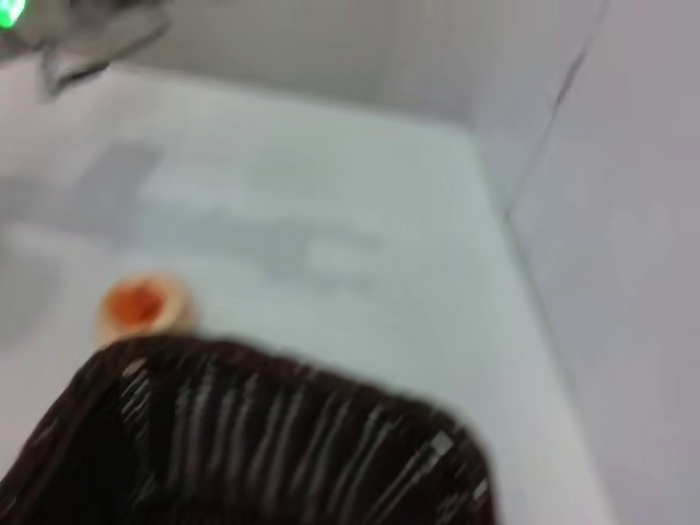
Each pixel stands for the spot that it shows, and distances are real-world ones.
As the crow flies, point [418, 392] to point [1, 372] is 27.4 centimetres.
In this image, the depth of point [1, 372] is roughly 41.9 centimetres.
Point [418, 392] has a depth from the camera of 47.7 centimetres.
